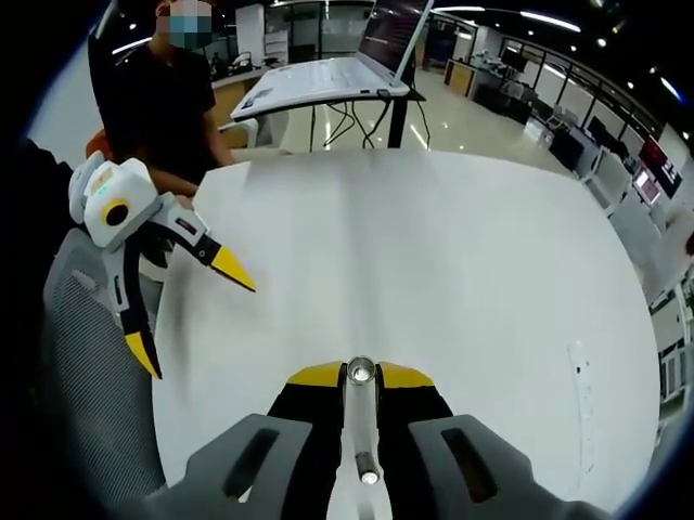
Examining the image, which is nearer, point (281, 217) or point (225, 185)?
point (281, 217)

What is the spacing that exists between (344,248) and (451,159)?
1.080 feet

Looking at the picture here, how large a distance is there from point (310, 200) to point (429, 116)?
3.081m

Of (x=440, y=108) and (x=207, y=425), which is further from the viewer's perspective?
(x=440, y=108)

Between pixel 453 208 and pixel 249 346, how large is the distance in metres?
0.346

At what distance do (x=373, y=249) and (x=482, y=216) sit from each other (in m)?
0.203

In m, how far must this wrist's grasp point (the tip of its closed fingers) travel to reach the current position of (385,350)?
0.104

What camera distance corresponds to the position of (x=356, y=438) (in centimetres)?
17.3

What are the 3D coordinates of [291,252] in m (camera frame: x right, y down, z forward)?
(-0.081, -0.015, 0.281)

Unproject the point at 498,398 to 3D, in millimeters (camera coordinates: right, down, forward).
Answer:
(161, 151, 190)

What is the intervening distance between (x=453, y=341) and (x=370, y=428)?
128 millimetres

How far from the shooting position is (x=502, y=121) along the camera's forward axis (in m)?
2.936

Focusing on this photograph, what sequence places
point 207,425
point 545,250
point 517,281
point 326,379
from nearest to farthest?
point 326,379 → point 207,425 → point 517,281 → point 545,250

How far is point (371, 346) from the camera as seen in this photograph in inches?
8.83

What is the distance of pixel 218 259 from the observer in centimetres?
17.9

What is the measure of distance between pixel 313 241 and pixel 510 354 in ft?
0.946

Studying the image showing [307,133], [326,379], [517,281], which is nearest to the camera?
[326,379]

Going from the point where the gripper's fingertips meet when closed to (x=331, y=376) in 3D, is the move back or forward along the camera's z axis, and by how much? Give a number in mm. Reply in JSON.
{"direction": "back", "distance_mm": 36}

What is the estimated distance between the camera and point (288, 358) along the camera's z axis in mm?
214

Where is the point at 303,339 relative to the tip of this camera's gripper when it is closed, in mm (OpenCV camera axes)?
(-58, 16, 99)

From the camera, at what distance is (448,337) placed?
0.755ft

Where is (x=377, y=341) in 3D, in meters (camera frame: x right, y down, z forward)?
(0.023, 0.080, 0.227)

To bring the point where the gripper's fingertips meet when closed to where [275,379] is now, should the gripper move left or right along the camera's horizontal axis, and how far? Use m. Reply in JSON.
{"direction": "left", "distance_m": 0.084}

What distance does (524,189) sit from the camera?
39.9 centimetres

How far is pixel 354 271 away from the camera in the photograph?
0.888 feet

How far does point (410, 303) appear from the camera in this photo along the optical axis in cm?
25.1

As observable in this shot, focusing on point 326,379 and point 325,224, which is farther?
point 325,224
